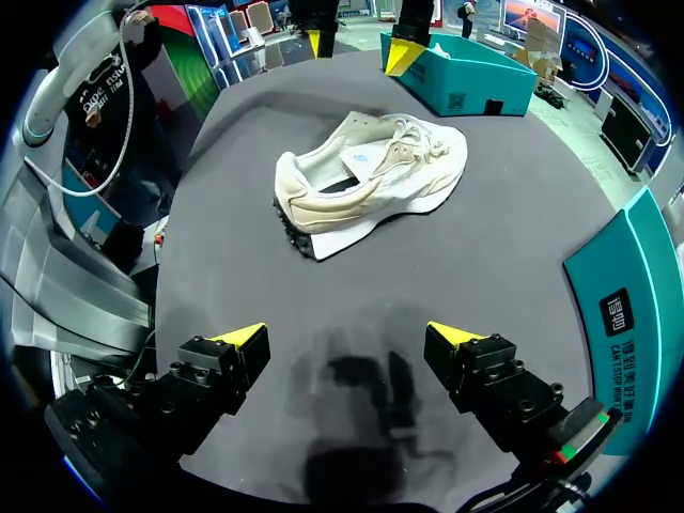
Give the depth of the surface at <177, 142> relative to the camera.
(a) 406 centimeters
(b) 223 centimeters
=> (b)
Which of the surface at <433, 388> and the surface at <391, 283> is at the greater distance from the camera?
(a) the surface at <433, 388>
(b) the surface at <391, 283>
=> (b)
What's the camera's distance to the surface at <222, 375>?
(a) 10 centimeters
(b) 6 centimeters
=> (b)
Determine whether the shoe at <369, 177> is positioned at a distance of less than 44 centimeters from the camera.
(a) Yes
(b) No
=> (a)
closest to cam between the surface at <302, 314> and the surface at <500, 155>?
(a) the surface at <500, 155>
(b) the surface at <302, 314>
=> (b)
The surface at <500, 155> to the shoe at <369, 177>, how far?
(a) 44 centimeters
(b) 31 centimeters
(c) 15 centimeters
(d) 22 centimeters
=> (b)
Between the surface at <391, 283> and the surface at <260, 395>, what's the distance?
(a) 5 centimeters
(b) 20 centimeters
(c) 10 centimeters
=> (b)
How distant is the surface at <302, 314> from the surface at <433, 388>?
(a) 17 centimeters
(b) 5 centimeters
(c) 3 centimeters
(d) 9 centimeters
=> (a)
